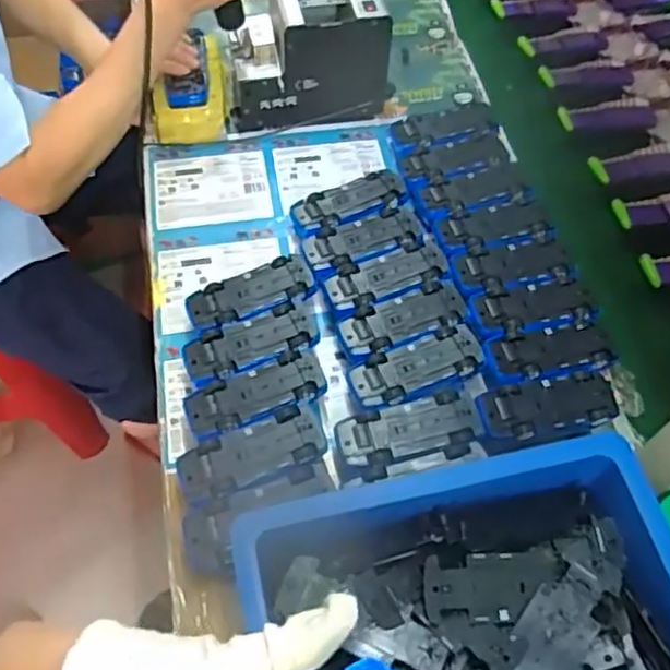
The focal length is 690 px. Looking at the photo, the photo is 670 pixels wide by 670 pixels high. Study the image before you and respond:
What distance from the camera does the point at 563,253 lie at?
0.73 m

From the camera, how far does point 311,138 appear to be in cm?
87.1

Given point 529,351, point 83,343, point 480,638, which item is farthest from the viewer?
point 83,343

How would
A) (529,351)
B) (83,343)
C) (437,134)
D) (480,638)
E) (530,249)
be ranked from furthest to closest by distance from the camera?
(83,343) → (437,134) → (530,249) → (529,351) → (480,638)

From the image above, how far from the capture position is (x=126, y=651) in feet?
0.90

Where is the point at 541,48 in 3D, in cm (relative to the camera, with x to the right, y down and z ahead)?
(28.7, -39.8, 95.5)

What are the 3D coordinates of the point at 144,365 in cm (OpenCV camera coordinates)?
(-26.7, 4.2, 97.1)

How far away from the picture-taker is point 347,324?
0.69 metres

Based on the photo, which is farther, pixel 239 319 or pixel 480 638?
pixel 239 319

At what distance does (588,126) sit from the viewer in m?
0.87

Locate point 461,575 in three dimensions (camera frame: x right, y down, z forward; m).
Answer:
(0.093, 0.177, 0.518)

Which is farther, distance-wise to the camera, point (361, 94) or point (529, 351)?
point (361, 94)

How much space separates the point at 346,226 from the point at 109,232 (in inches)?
32.63

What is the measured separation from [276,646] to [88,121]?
61.9 cm

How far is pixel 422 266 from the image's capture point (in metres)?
0.72

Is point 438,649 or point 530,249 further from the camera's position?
point 530,249

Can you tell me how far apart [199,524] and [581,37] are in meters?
0.83

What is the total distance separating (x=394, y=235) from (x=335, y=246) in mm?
65

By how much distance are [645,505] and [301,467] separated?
0.28 m

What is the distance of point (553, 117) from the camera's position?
2.896 ft

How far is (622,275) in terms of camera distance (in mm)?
749

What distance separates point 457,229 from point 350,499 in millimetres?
351

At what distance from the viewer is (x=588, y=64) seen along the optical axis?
3.053 feet
